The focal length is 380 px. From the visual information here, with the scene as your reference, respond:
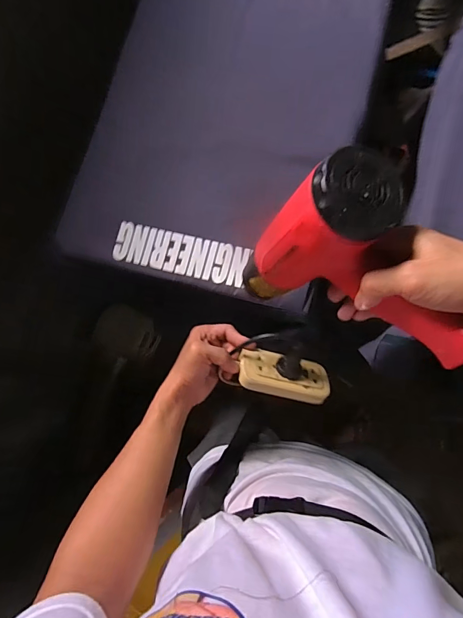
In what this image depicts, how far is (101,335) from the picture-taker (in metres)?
1.34

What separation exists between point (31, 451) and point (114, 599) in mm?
870

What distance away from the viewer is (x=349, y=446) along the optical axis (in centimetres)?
135.8

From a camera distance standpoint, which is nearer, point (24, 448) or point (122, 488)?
point (122, 488)

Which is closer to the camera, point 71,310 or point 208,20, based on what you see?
point 208,20

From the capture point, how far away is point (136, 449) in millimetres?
433

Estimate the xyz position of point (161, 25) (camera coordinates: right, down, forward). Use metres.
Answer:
(-0.117, -0.477, 0.636)

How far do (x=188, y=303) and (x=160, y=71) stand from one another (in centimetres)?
87.0

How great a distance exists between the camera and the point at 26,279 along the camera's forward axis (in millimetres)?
1051

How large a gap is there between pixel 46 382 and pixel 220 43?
997 millimetres

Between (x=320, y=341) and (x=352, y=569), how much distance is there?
108.6 cm

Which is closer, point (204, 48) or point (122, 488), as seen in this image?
point (122, 488)

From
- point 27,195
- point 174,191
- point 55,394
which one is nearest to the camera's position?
point 174,191

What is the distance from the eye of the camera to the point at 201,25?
62.9cm

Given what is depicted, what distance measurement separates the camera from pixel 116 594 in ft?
1.15

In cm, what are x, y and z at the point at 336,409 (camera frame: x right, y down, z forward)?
(38.4, 36.6, 138.0)

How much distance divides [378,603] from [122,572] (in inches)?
9.13

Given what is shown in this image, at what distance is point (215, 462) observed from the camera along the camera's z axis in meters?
0.56

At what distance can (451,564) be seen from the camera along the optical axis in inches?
47.99

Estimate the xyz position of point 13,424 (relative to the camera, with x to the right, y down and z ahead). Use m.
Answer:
(-0.605, 0.321, 1.049)

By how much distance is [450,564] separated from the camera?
1.22m

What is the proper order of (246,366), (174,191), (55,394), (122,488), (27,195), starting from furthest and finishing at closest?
(55,394), (27,195), (174,191), (246,366), (122,488)

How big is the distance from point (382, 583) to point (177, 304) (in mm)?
1179
